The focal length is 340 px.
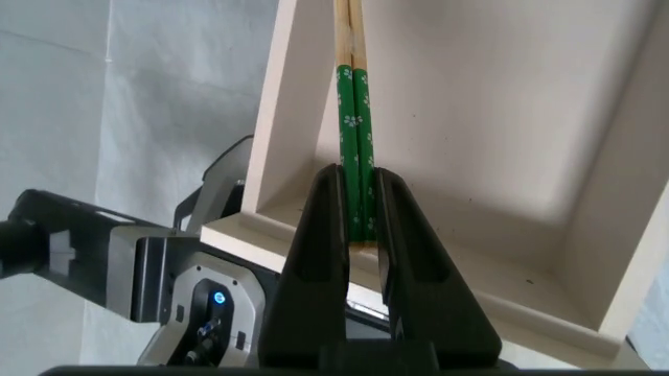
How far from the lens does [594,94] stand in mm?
379

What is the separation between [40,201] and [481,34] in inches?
27.30

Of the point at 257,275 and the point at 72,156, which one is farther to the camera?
the point at 72,156

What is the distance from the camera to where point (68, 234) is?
516 mm

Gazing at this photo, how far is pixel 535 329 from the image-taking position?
0.281m

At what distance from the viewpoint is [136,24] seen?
997 millimetres

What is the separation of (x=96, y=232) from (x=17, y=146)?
2.224ft

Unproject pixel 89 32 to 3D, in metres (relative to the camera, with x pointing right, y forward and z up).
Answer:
(-0.694, 0.966, 0.444)

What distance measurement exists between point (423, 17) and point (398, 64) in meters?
0.065

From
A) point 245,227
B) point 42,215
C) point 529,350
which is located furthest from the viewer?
point 42,215

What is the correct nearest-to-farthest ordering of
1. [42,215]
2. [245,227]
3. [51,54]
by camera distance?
[245,227]
[42,215]
[51,54]

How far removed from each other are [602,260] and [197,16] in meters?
1.018

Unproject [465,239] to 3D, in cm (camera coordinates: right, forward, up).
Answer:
(17.3, 44.5, -6.7)

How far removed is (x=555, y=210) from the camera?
40.5cm

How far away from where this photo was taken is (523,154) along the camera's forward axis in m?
0.408

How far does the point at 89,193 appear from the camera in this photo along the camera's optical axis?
114.4cm

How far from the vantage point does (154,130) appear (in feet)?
3.410

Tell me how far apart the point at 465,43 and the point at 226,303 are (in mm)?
448

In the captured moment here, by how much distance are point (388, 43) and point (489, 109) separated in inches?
6.18

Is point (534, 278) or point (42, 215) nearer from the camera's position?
point (534, 278)

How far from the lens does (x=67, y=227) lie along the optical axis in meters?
0.517

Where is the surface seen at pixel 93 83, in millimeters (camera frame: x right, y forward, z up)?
(-724, 1025, 319)
